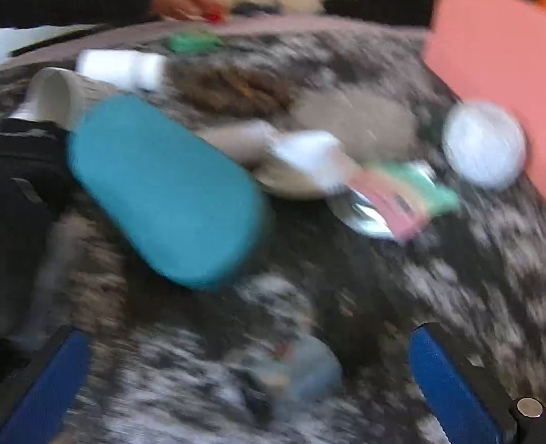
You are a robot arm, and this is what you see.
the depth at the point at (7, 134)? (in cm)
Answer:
20.1 centimetres.
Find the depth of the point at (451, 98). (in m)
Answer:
0.350 metres.
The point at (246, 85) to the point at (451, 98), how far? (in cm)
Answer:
22.6 centimetres.
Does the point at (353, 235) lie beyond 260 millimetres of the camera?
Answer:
Nope.
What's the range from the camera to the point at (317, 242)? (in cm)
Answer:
19.6 centimetres.
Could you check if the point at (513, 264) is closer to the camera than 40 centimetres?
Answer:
Yep.
